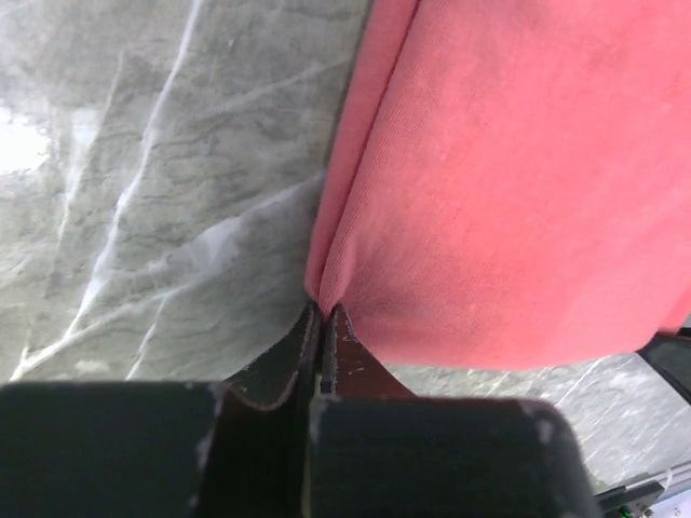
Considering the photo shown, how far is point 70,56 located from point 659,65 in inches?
6.87

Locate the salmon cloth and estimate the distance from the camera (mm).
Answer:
(507, 194), 148 mm

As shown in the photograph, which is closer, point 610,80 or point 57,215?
point 57,215

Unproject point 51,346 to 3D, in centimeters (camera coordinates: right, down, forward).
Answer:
(-8.4, 2.5, 12.0)

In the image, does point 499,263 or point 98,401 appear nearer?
point 98,401

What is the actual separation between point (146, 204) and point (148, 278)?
0.02 metres

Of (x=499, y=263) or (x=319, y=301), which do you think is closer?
(x=319, y=301)

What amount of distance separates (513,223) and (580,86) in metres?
0.05

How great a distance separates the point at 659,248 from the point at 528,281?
0.08 meters

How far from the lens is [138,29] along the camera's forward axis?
0.301ft

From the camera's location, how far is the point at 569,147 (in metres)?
0.15

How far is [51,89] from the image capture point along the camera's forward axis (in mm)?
91

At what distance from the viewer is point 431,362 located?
17.8 centimetres

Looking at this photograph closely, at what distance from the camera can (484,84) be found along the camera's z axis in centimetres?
12.4

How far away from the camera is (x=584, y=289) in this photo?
0.629 feet

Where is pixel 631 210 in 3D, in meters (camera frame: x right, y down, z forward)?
(0.121, -0.021, 0.176)

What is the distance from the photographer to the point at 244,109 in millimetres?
109

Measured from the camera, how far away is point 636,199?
0.17m
